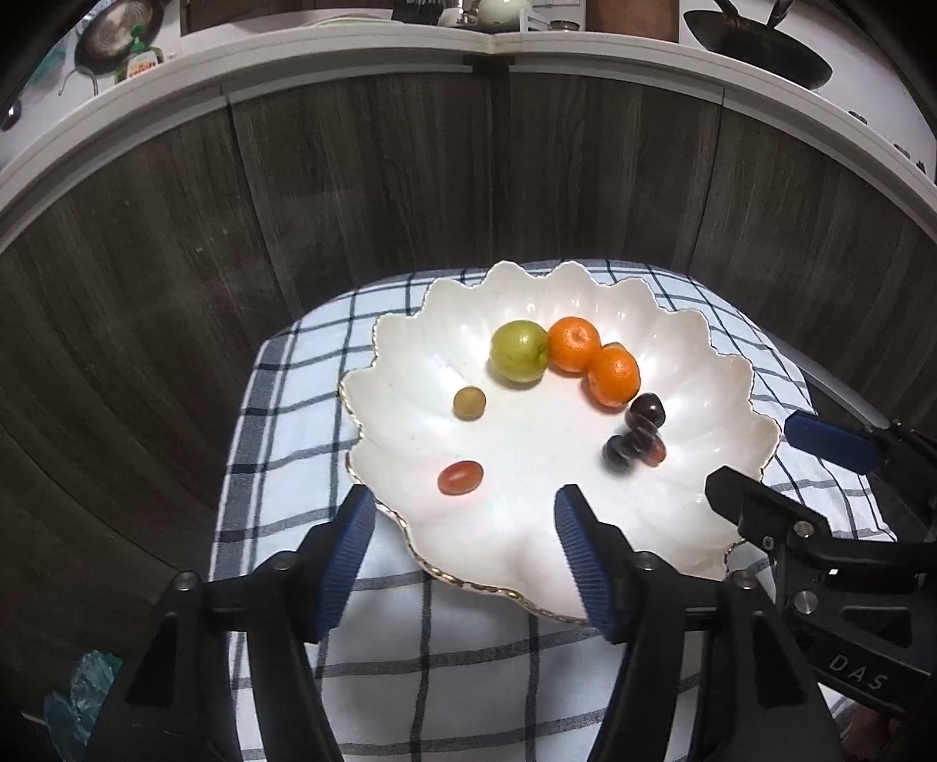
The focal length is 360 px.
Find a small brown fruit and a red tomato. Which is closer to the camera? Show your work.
Small brown fruit: pixel (469, 403), depth ≈ 25.8 cm
Red tomato: pixel (460, 476), depth ≈ 21.6 cm
Compare the depths: 21.6 < 25.8
Closer: red tomato
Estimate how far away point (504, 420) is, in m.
0.264
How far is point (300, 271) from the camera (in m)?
0.405
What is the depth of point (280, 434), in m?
0.264
